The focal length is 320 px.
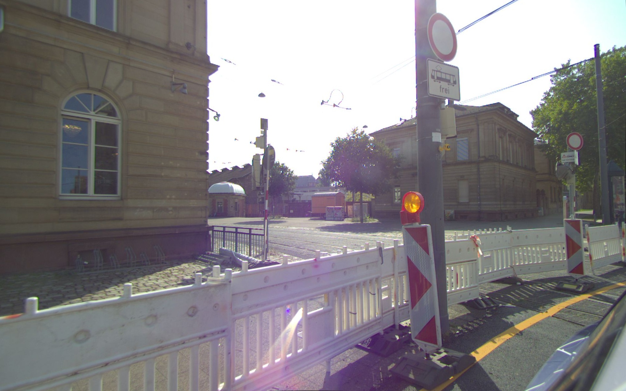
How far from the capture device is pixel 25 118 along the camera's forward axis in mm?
7374

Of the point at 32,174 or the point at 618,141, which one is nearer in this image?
the point at 32,174

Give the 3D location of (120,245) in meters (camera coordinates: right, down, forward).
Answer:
(-4.96, 1.36, 8.54)

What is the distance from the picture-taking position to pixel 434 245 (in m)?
13.6

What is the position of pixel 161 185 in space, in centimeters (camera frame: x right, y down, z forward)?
(-425, -16, 937)

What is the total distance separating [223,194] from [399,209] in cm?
2568

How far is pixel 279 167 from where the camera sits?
133ft

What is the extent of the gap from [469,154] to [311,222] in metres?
17.1

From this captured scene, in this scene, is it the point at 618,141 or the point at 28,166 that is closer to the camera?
the point at 28,166

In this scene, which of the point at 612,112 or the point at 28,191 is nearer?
the point at 28,191

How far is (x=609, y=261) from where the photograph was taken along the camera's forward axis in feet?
25.4

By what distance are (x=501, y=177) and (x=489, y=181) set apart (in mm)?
1450

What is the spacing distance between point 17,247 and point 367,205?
34.4 m

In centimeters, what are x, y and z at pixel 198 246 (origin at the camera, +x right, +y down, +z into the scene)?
(-339, 162, 997)

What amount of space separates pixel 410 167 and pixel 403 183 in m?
1.89

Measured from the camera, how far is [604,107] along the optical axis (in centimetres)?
2970

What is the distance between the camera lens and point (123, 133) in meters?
8.81

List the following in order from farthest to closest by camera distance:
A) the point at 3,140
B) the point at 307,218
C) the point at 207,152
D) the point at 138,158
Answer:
the point at 307,218 → the point at 207,152 → the point at 138,158 → the point at 3,140

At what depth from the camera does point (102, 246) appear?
323 inches

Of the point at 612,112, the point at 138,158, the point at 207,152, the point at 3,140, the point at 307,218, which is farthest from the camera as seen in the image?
the point at 307,218

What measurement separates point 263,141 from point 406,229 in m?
15.6

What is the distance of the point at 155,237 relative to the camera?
9073 mm

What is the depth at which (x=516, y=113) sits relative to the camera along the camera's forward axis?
35.7 m
